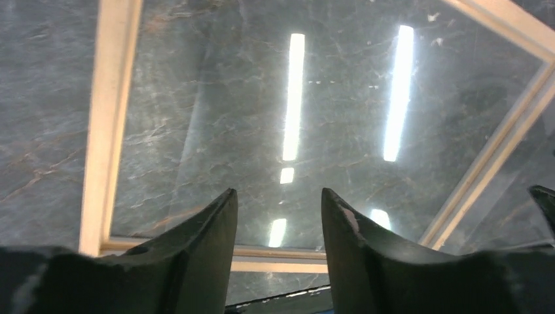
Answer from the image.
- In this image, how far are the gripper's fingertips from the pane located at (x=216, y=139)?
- roughly 12.0 cm
